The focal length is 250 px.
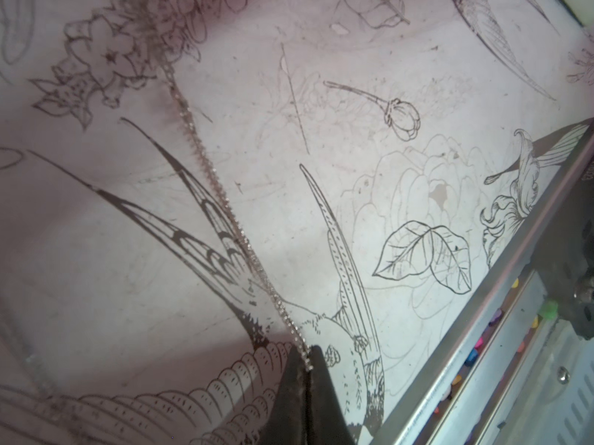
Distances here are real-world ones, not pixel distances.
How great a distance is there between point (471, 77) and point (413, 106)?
51 millimetres

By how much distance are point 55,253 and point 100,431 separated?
0.054 m

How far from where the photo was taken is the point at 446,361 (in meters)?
0.129

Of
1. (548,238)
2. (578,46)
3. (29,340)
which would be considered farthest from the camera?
(578,46)

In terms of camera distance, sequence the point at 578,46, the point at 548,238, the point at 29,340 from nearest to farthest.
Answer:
1. the point at 29,340
2. the point at 548,238
3. the point at 578,46

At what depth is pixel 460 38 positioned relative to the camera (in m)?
0.138

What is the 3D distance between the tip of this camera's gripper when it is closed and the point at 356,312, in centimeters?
3.0

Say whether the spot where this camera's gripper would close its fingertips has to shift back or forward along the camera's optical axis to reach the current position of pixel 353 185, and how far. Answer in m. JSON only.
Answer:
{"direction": "forward", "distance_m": 0.018}

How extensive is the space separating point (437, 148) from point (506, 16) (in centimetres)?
10.8

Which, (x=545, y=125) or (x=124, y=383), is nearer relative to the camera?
(x=124, y=383)

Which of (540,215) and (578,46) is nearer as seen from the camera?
(540,215)

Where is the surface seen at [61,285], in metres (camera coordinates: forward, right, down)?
(0.080, -0.072, 0.018)

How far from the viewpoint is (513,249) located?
148mm

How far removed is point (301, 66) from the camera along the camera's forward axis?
107 millimetres

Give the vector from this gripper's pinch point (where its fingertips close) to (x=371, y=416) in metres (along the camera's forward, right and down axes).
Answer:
(0.019, 0.030, 0.035)

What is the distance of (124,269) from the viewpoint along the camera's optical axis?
0.085 m

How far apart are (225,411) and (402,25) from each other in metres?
0.183

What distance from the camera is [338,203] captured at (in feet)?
0.364

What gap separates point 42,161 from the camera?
0.079 meters

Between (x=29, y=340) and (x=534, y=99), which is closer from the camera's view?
(x=29, y=340)

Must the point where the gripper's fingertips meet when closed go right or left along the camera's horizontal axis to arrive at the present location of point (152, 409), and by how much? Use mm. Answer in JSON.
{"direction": "left", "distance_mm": 52}

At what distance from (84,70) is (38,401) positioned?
9.6 centimetres

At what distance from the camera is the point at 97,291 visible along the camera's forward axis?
8.2 centimetres

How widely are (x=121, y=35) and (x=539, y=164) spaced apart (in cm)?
23.6

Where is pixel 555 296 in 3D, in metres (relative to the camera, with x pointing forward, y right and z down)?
(0.154, 0.167, 0.045)

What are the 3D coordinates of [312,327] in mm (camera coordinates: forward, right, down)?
(106, 7, 41)

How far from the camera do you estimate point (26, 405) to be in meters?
0.077
